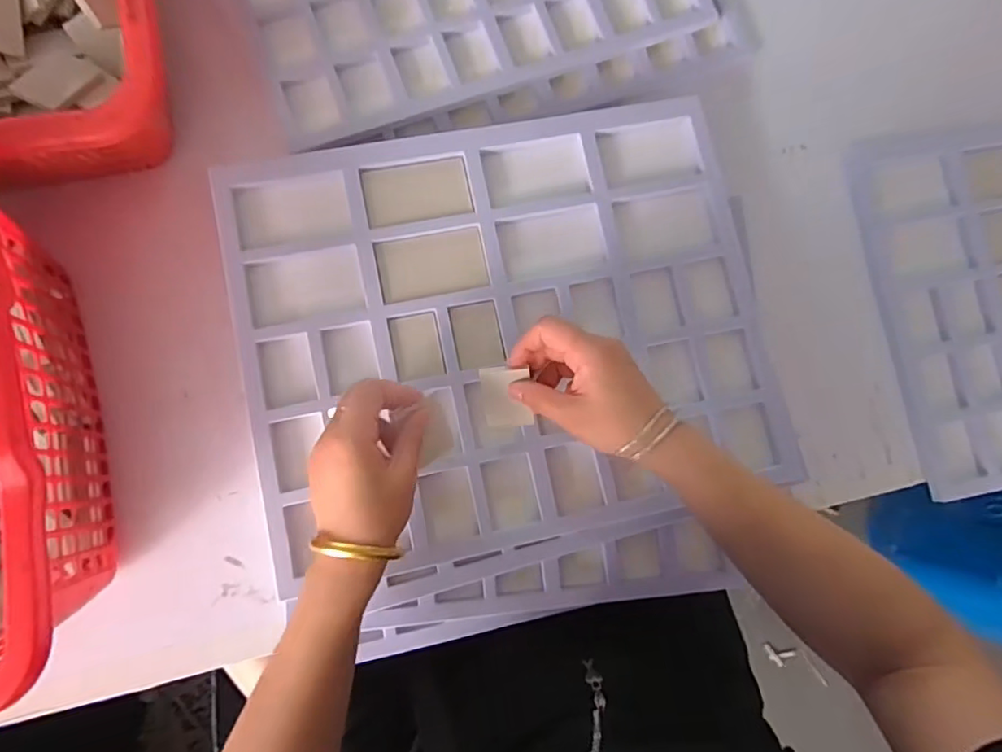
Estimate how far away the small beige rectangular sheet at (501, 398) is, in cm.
43.8
